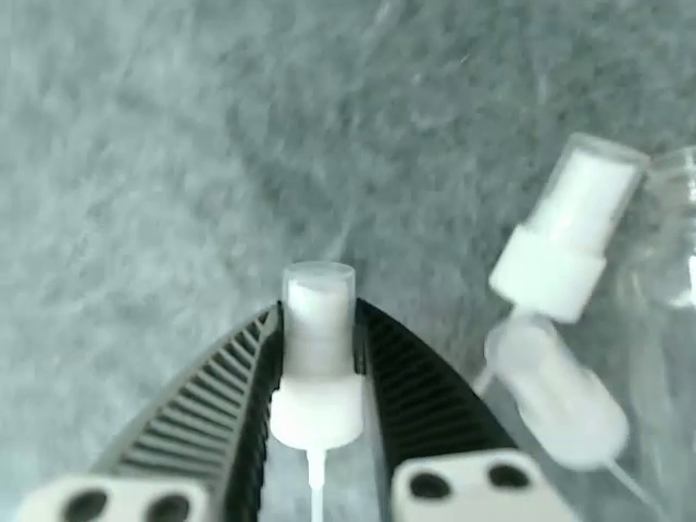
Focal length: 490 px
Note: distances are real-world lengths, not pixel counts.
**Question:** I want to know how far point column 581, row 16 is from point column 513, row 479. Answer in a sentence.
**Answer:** That's roughly 11.5 cm.

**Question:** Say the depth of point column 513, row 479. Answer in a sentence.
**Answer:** That's 7.7 cm.

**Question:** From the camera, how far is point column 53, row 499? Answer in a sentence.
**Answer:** I'd estimate 7.0 cm.

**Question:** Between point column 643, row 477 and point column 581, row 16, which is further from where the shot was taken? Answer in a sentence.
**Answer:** Point column 643, row 477, it's more distant.

